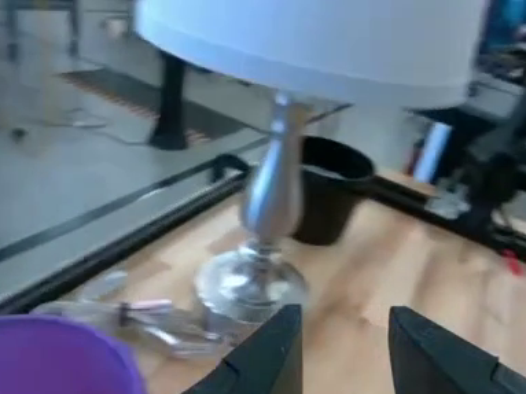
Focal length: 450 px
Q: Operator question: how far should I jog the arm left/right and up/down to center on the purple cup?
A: left 19.9 centimeters, then down 11.7 centimeters
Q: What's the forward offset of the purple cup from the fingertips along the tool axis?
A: about 14.8 centimeters
